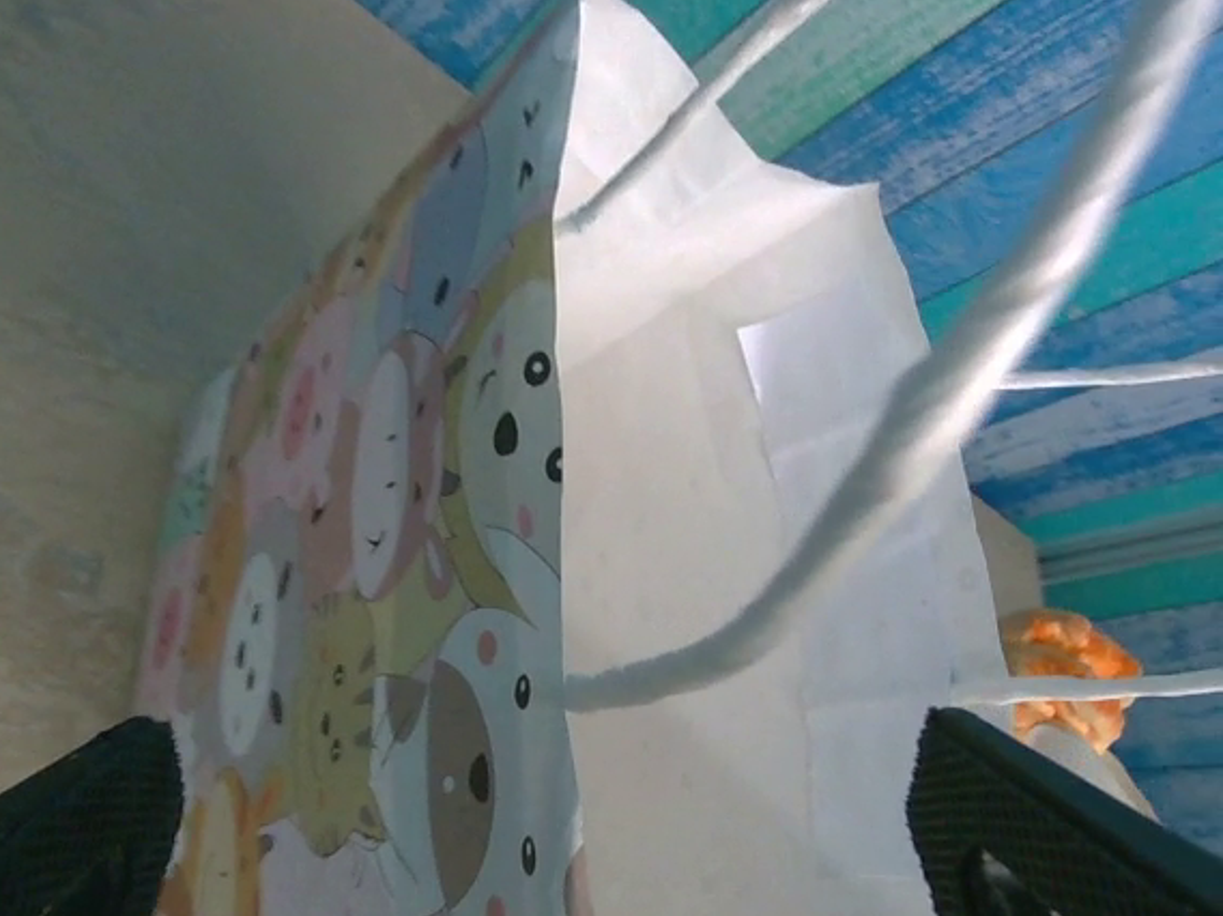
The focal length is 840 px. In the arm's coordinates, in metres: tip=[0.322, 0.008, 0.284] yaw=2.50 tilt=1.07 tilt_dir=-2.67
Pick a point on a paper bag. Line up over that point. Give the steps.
Paper bag: pixel (355, 652)
Spot straight below the gripper: (54, 821)
Gap right in the image ~ 0.012 m
Gap up in the image ~ 0.026 m
Image right, in the arm's axes = (cos(yaw), sin(yaw)) = (cos(2.50), sin(2.50)) = (-0.801, 0.598)
Image up, in the arm's axes = (-sin(yaw), cos(yaw)) = (-0.598, -0.801)
Move = gap right * image right + gap up * image up = 0.012 * (-0.801, 0.598) + 0.026 * (-0.598, -0.801) = (-0.025, -0.014) m
Target = tip + move = (0.322, 0.008) + (-0.025, -0.014) = (0.297, -0.006) m
Distance to move = sqrt((-0.025)**2 + (-0.014)**2) = 0.029 m
Already lined up (within 0.02 m)? 0.029 >= 0.02, so no
